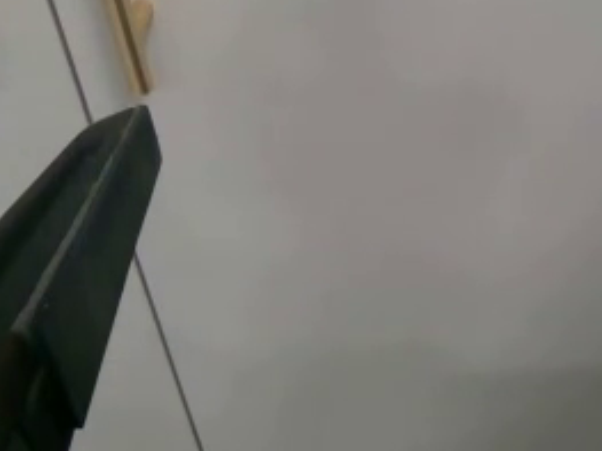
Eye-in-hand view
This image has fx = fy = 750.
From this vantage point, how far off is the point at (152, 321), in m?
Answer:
About 0.474 m.
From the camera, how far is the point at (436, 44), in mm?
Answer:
About 324 mm.
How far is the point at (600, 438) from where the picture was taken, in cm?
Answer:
About 55.9 cm.
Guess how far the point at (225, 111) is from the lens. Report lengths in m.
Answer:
About 0.356 m.
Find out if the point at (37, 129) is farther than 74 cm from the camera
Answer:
Nope.
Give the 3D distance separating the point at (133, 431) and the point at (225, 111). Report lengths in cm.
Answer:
About 30.3 cm.
